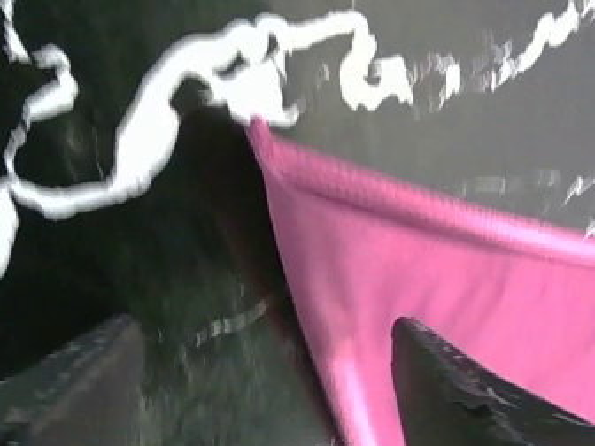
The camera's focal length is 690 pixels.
> Work out which of the surface at x=27, y=32 and the surface at x=264, y=215 is closer to the camera.
the surface at x=27, y=32
> Work out which of the surface at x=9, y=227 and the surface at x=441, y=41 is closer to the camera.
the surface at x=9, y=227
> For this image, determine the depth of the surface at x=119, y=183.
about 14.0 cm
> What distance is the surface at x=112, y=278 from the camera at?
about 14.5 cm
> Work out how far the surface at x=66, y=172 is from the camera's viewpoint.
about 13.3 cm
